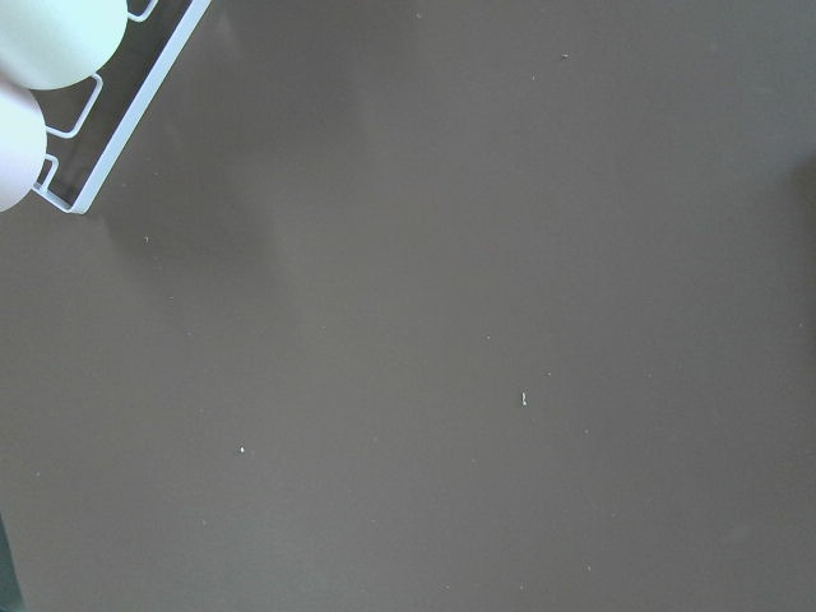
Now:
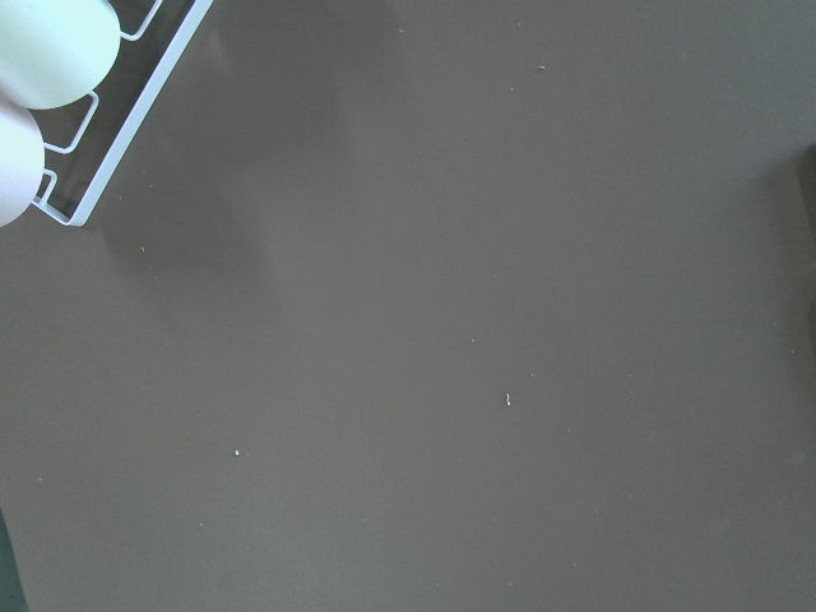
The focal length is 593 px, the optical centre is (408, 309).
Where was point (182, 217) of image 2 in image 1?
[189, 206]
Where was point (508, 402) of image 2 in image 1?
[524, 401]
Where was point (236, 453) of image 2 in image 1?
[241, 450]
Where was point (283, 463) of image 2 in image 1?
[290, 462]
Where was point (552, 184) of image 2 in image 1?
[574, 177]
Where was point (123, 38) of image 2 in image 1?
[129, 19]
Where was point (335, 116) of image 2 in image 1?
[349, 103]
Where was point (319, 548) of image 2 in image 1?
[326, 550]
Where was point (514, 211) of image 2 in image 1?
[533, 204]
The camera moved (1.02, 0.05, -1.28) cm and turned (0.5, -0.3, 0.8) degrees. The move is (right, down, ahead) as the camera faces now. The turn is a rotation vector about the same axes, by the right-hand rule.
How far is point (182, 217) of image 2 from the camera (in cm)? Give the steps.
In image 1: (189, 206)
Lens distortion: small
Corrected for the turn = (189, 206) rotated by (-0.5, 0.3, -0.8) degrees = (191, 215)
Disparity in x = 191 − 182 = 9 px, too small to triangulate
Depth by eye ≈ 39.5 cm
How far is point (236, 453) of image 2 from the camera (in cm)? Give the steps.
In image 1: (241, 450)
Lens distortion: small
Corrected for the turn = (241, 450) rotated by (-0.5, 0.3, -0.8) degrees = (246, 458)
Disparity in x = 246 − 236 = 10 px
Pixels from centre = 246 − 408 = -162 px
Depth = (focal length × move right − pixels from centre × move ahead) ÷ disparity = (593 × 1.02 − (-162) × (-1.28)) ÷ 10 = (604.86 − 207.36) ÷ 10 = 397.5 ÷ 10 = 39.8 cm
